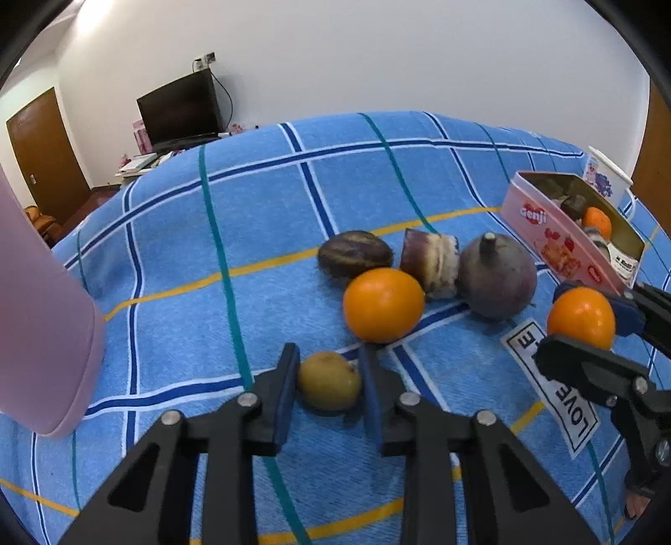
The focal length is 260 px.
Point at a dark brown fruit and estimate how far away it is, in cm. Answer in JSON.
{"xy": [348, 254], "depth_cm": 13.7}
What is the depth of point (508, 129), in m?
0.25
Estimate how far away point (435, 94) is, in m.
0.86
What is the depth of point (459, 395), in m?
0.11
